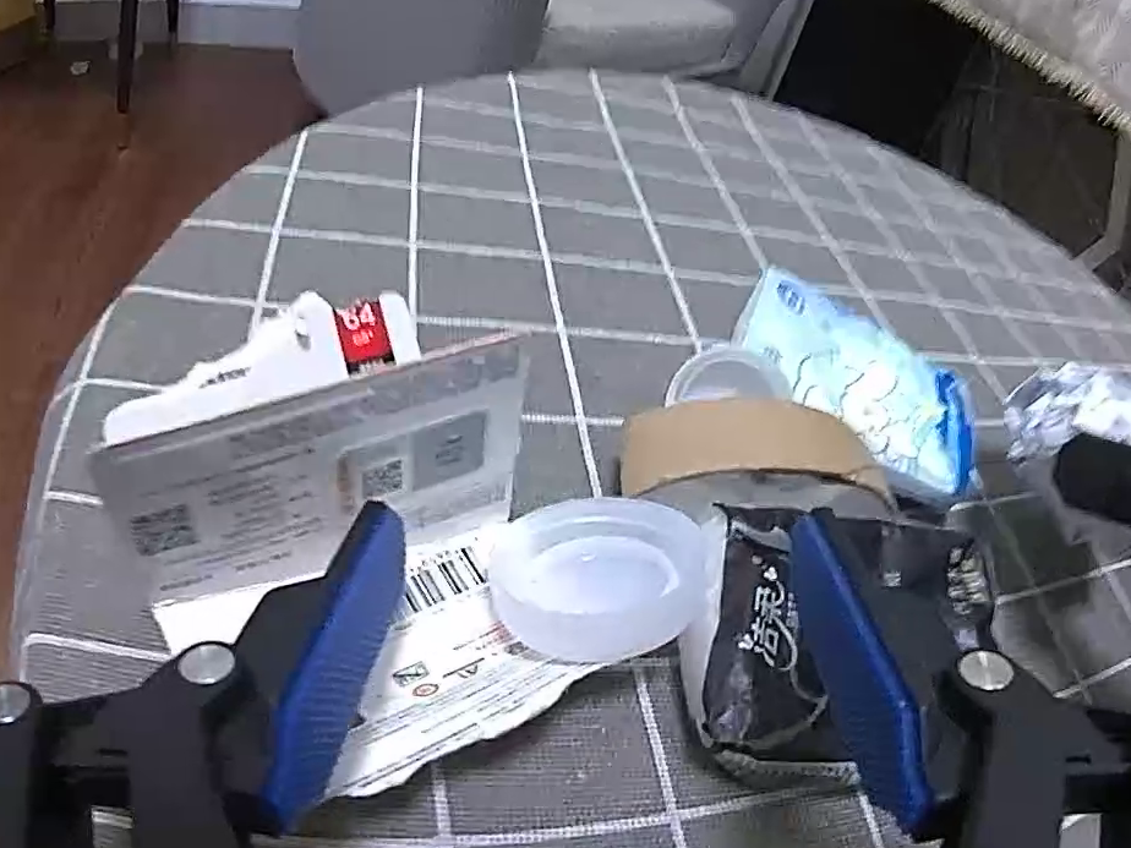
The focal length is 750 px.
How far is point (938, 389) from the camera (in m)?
0.200
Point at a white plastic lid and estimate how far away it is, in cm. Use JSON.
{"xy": [591, 576], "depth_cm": 13.3}
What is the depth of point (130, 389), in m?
0.148
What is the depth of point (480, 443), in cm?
13.2
